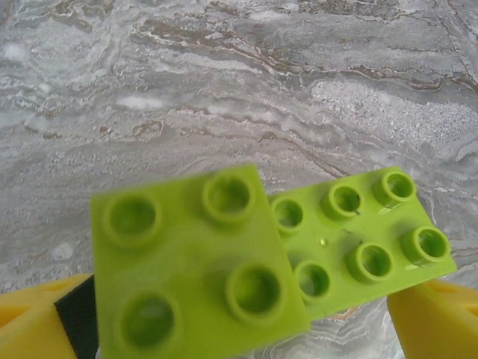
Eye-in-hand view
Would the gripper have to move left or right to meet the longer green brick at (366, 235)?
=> Right
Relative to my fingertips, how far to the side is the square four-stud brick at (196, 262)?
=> 0.9 centimetres left
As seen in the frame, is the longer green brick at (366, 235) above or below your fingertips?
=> Above
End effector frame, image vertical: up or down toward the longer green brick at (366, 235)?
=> Up
